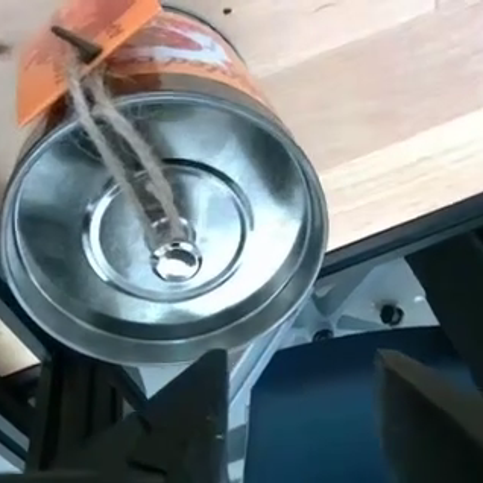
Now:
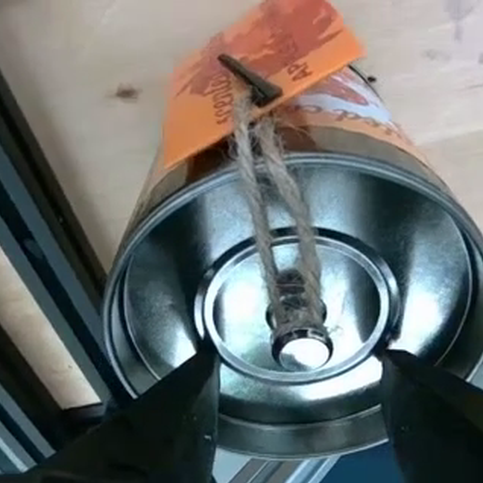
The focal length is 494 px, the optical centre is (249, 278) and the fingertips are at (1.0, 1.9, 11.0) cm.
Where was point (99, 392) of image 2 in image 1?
[34, 351]
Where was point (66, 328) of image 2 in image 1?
out of view
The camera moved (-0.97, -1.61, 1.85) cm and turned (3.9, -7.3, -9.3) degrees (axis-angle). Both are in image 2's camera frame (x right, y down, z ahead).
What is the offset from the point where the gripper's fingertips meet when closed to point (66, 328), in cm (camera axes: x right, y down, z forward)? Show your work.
In image 1: out of view, so can't triangulate
Estimated depth ~ 19.7 cm
Right of the camera = (x - centre x) * depth / focal length = (66 - 249) * 19.7 / 494 = -7.3 cm
Down from the camera = (y - centre y) * depth / focal length = (328 - 278) * 19.7 / 494 = 2.0 cm
From the fingertips = (right, down, depth) - fingertips = (-7.3, 2.0, 19.7) - (1.0, 1.9, 11.0) = (-8.3, 0.1, 8.7) cm
Between the fingers? no
